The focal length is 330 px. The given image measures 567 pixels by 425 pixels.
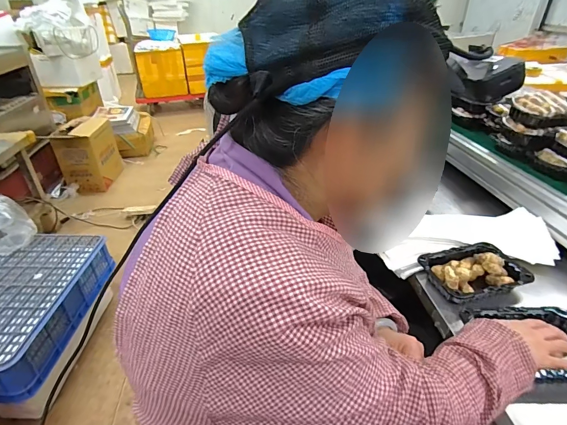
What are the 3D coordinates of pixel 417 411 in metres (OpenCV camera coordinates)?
(0.136, 0.202, 0.346)

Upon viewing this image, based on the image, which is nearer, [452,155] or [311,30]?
[311,30]

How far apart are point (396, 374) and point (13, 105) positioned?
7.518 ft

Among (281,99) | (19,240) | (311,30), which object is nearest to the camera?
(311,30)

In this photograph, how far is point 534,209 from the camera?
830 mm

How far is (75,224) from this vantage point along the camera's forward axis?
1.861m

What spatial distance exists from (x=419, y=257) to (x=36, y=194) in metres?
1.866

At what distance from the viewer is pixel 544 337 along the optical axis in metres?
0.541

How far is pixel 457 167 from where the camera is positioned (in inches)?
41.70

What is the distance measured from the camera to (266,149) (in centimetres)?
32.2

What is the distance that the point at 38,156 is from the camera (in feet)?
6.457

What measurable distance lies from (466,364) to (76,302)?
3.713 feet

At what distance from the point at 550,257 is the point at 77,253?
4.563 ft

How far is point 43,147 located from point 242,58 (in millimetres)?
2251

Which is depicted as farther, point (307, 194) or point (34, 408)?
point (34, 408)

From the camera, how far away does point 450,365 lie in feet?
1.397

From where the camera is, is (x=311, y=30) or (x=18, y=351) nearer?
(x=311, y=30)

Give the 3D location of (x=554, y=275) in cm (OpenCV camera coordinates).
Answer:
(55.3, 12.9, 70.4)

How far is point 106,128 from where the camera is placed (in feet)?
7.113

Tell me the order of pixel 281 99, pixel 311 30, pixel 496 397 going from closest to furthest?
pixel 311 30
pixel 281 99
pixel 496 397

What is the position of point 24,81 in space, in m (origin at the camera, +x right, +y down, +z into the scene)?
(-1.515, -0.769, 1.909)

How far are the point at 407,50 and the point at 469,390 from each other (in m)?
0.390

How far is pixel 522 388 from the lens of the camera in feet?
1.498
